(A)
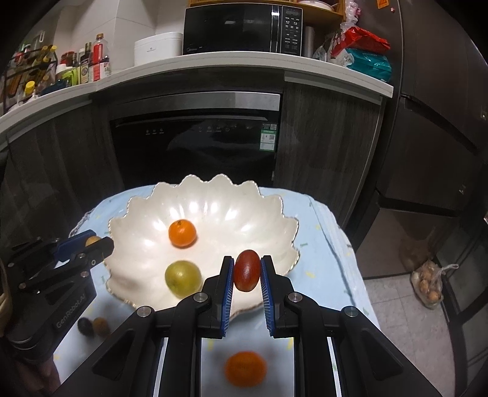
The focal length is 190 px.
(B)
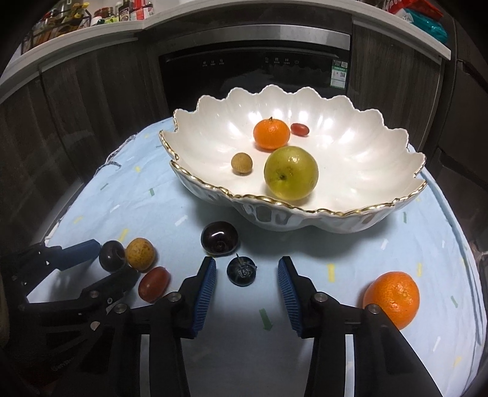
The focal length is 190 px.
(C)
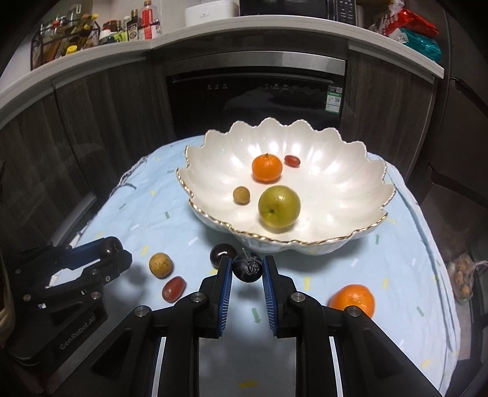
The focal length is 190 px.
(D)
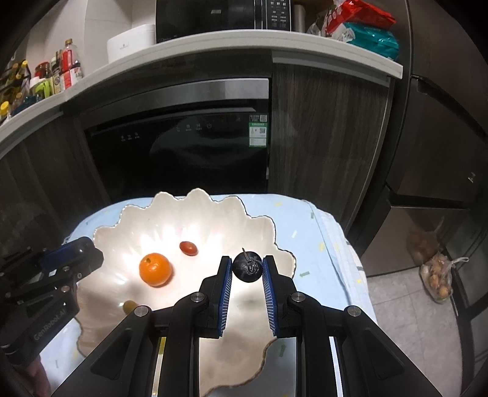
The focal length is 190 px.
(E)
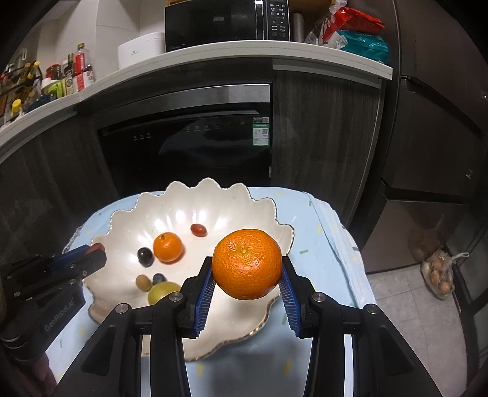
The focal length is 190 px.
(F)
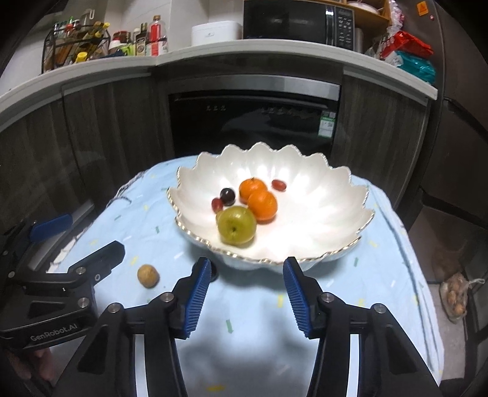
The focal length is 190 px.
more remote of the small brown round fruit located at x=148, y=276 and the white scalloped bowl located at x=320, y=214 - The white scalloped bowl
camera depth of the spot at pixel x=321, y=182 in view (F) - 32 cm
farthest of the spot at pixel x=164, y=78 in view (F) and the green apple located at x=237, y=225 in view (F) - The spot at pixel x=164, y=78 in view (F)
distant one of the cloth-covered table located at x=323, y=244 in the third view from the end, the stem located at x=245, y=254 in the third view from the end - The cloth-covered table
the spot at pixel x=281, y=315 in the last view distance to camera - 17 cm
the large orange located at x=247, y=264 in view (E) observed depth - 9 cm
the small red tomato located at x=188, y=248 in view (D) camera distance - 26 cm
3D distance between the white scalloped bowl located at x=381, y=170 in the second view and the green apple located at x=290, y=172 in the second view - 13 cm
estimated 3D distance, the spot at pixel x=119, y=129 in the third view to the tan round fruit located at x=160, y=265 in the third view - 50 cm
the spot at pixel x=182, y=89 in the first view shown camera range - 43 cm
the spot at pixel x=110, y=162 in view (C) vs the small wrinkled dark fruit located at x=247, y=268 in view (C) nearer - The small wrinkled dark fruit located at x=247, y=268 in view (C)
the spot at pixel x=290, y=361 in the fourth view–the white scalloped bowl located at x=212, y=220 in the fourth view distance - 22 cm
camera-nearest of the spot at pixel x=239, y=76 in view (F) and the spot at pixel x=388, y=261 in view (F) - The spot at pixel x=388, y=261 in view (F)
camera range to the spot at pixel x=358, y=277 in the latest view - 20 cm
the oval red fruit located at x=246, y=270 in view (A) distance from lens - 11 cm
